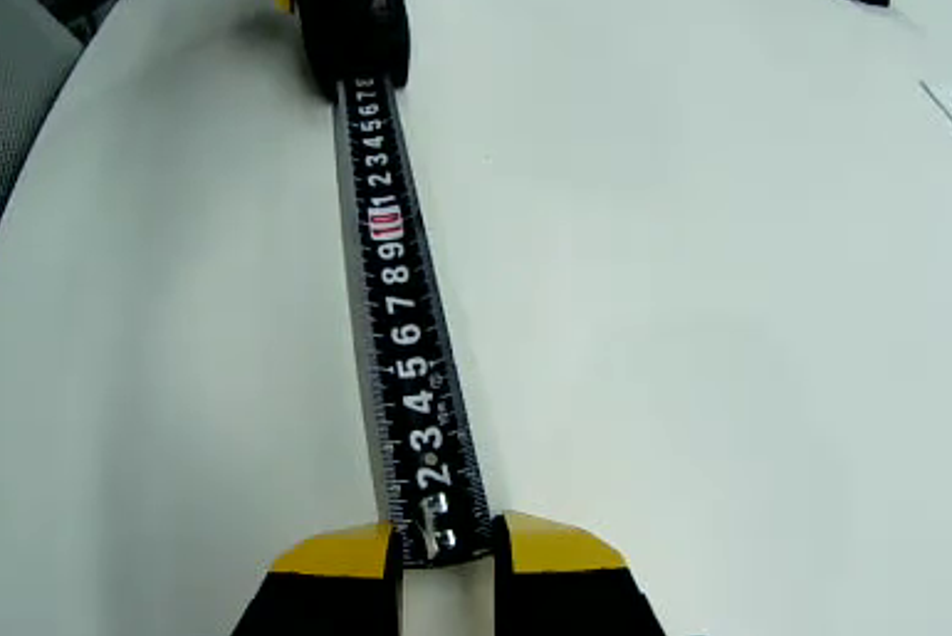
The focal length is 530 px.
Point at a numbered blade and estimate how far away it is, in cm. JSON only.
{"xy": [438, 508], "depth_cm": 11.9}
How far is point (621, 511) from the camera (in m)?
0.123
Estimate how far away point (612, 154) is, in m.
0.192
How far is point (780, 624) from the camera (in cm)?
9.8
